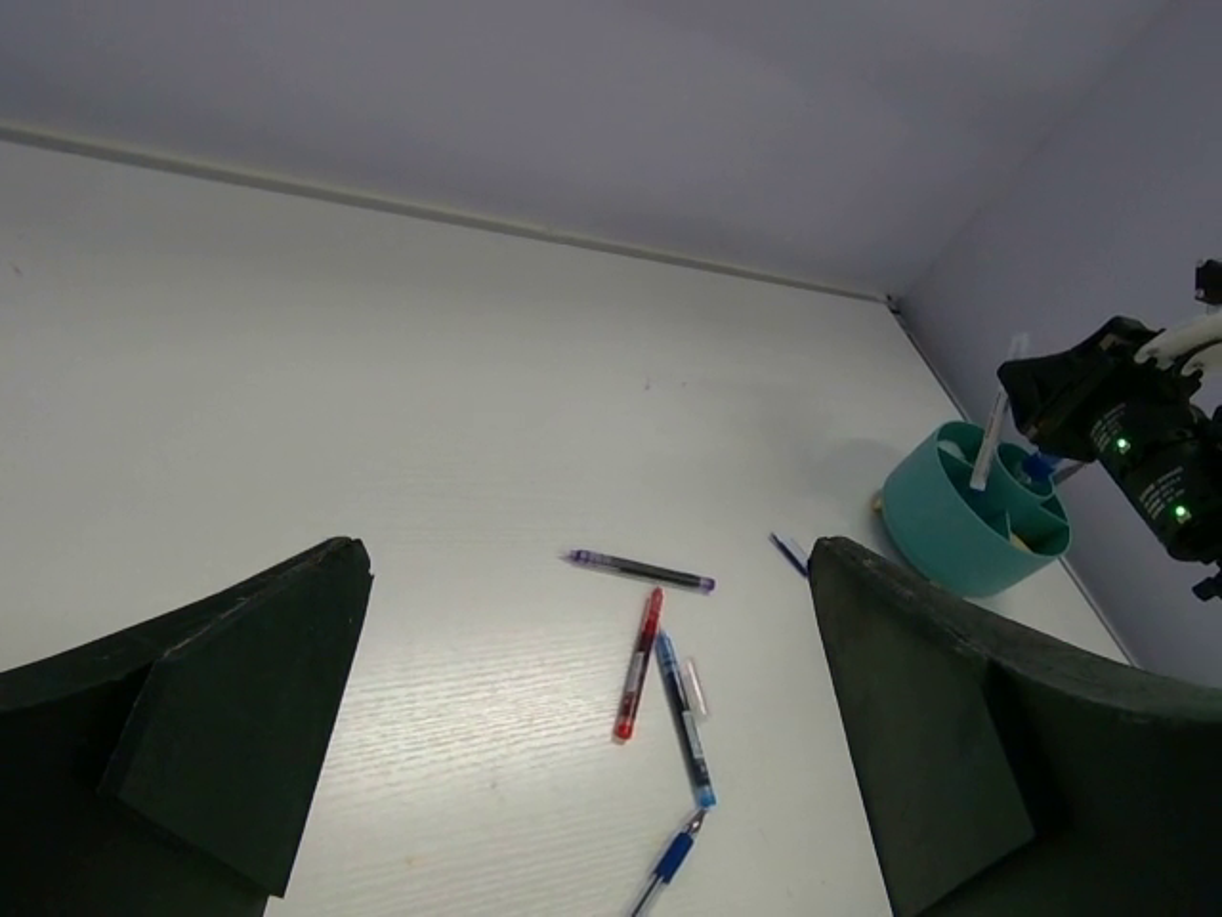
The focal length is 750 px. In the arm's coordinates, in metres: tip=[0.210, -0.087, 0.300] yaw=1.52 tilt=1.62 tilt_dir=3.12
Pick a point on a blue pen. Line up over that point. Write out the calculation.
Blue pen: pixel (684, 839)
Going straight down, the gripper lands at: (351, 889)
Offset right in the picture: about 0.176 m
Offset up in the picture: about 0.041 m
Picture right, in the arm's axes = (cos(yaw), sin(yaw)) = (cos(1.52), sin(1.52)) = (0.051, 0.999)
Picture up, in the arm's axes = (-sin(yaw), cos(yaw)) = (-0.999, 0.051)
Move = offset right * picture right + offset up * picture up = 0.176 * (0.051, 0.999) + 0.041 * (-0.999, 0.051) = (-0.032, 0.178) m
Goal = tip + move = (0.210, -0.087) + (-0.032, 0.178) = (0.178, 0.091) m
Distance to move = sqrt((-0.032)^2 + 0.178^2) = 0.181 m
Already lined up (within 0.02 m)? 0.181 >= 0.02, so no
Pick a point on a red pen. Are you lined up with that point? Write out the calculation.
Red pen: pixel (642, 650)
Going straight down, the gripper lands at: (351, 889)
Offset right in the picture: about 0.152 m
Offset up in the picture: about 0.155 m
Picture right, in the arm's axes = (cos(yaw), sin(yaw)) = (cos(1.52), sin(1.52)) = (0.051, 0.999)
Picture up, in the arm's axes = (-sin(yaw), cos(yaw)) = (-0.999, 0.051)
Move = offset right * picture right + offset up * picture up = 0.152 * (0.051, 0.999) + 0.155 * (-0.999, 0.051) = (-0.147, 0.160) m
Goal = tip + move = (0.210, -0.087) + (-0.147, 0.160) = (0.063, 0.073) m
Distance to move = sqrt((-0.147)^2 + 0.160^2) = 0.217 m
Lined up (within 0.02 m)? 0.217 >= 0.02, so no
